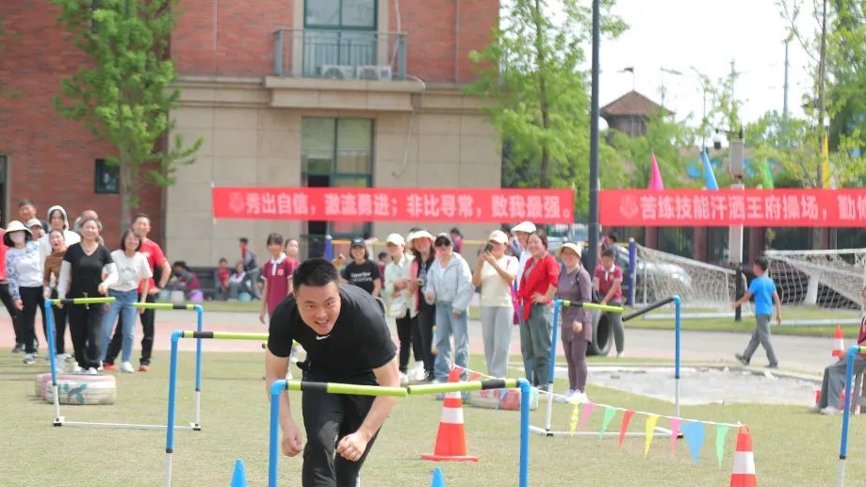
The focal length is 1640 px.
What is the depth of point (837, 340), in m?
17.81
